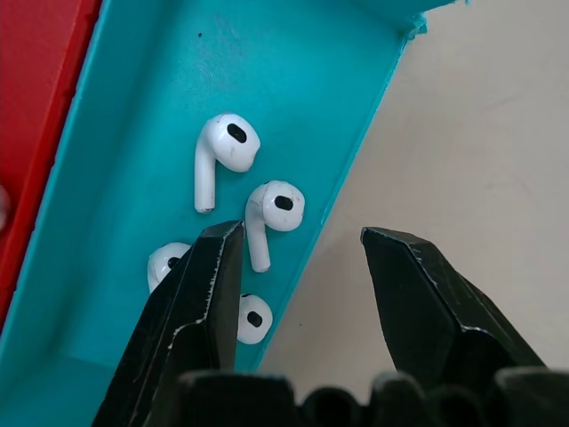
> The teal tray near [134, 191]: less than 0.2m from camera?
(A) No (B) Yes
B
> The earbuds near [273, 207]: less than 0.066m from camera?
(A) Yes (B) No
B
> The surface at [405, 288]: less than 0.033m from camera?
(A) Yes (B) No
B
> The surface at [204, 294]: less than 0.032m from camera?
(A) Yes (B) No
B
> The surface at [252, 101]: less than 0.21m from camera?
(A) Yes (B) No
A
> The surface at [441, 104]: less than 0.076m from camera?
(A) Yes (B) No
B
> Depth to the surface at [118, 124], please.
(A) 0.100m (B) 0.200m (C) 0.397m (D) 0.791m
A
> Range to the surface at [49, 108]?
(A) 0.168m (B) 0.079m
B
